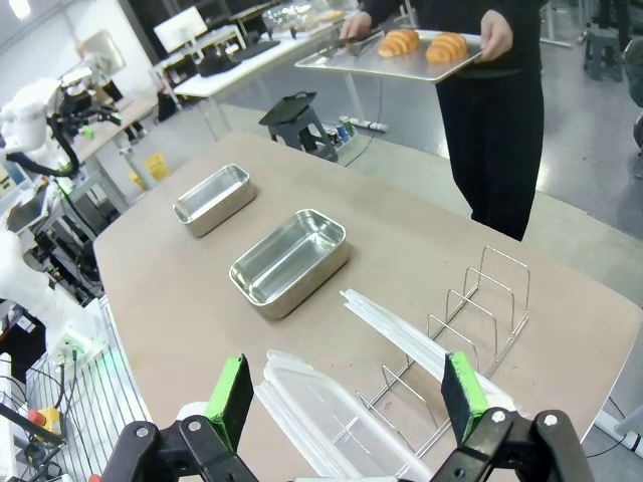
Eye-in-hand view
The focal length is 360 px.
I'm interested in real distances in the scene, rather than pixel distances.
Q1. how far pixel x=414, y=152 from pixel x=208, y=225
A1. I get 1.82 m.

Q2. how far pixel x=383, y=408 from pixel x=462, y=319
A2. I get 0.16 m.

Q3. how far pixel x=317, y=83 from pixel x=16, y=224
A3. I get 3.22 m.

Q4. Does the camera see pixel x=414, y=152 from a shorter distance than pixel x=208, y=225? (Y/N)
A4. N

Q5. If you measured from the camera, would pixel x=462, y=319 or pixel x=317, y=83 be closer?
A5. Pixel x=462, y=319, by the look of it.

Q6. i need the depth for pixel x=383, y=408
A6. 0.41 m from the camera.

